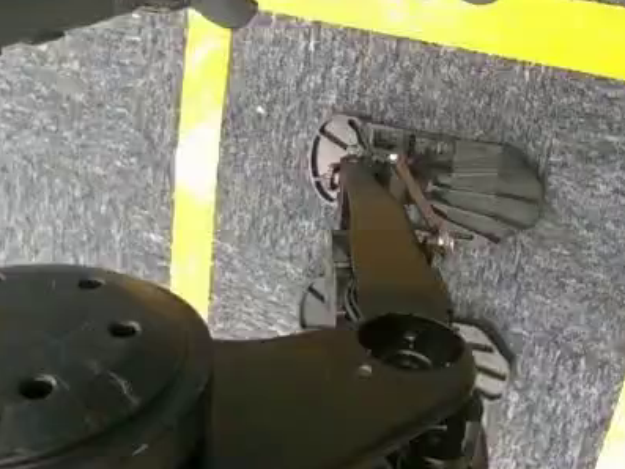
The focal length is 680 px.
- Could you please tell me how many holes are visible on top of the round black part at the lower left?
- Three holes are visible on top of the round black part.
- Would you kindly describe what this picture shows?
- Dark mechanical robot parts, including a jointed limb with a foot-like end, are seen from above over a speckled grey floor with yellow lines.
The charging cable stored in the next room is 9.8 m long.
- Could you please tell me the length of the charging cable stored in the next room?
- The charging cable is 9.8 m long.
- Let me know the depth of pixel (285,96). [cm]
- 75.0 cm.
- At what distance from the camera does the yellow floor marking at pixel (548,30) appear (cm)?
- 59.7 cm.
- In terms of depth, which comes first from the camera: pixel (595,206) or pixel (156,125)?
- Pixel (595,206).
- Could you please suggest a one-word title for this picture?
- Robotics
